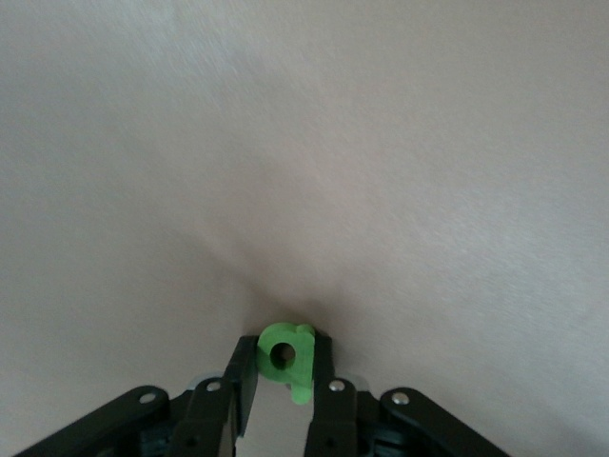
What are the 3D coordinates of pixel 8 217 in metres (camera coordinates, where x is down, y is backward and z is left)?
(-0.006, -0.151, 0.124)

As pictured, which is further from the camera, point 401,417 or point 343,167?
point 343,167

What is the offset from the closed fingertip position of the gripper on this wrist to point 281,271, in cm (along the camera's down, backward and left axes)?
(-4.6, 1.4, 0.0)

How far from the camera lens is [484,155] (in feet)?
0.461

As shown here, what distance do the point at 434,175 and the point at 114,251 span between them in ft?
0.435

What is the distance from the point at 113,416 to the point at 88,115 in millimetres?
110

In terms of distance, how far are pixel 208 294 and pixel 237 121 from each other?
71 mm

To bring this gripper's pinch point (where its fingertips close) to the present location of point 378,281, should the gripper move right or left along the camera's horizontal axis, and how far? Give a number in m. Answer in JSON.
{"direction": "right", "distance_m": 0.039}

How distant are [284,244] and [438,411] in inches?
3.12

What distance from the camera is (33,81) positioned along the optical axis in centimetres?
14.2

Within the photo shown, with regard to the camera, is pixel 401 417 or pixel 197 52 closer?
pixel 401 417

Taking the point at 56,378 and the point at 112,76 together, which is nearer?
the point at 112,76

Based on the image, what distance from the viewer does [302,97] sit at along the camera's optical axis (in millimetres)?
140

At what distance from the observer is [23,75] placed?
0.142 m

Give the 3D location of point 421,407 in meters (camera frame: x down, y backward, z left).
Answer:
(0.051, -0.106, -0.033)

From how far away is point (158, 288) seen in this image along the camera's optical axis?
15.4 cm

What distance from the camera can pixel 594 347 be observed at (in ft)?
0.493

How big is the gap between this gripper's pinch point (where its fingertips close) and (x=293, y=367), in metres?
0.021

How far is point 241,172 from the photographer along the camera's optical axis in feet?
0.475

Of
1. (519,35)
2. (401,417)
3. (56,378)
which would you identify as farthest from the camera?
(56,378)

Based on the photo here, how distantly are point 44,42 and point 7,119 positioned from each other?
0.034 metres

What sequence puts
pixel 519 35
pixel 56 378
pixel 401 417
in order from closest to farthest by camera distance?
1. pixel 401 417
2. pixel 519 35
3. pixel 56 378

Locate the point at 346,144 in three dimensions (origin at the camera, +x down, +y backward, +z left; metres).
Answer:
(-0.034, -0.142, -0.015)

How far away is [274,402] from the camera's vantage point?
160 millimetres

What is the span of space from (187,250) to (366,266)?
0.073 meters

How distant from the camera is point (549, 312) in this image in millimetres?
149
